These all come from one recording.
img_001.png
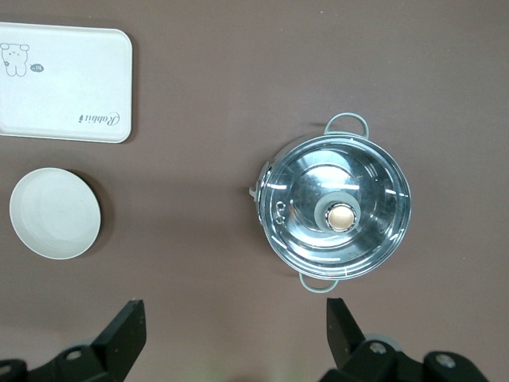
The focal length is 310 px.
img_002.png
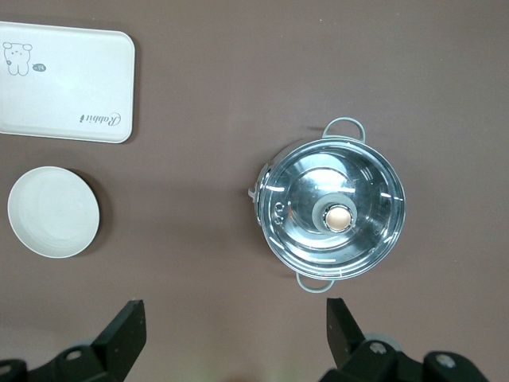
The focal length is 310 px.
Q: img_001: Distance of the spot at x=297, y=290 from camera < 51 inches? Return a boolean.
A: True
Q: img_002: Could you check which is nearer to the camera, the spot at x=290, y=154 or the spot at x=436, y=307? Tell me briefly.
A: The spot at x=290, y=154.
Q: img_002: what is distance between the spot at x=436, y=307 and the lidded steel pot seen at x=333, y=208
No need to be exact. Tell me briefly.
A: Approximately 16 inches.
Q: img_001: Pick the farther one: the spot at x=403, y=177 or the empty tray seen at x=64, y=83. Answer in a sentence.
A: The empty tray seen at x=64, y=83 is the more distant one.
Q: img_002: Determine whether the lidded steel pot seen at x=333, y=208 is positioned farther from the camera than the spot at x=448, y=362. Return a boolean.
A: True
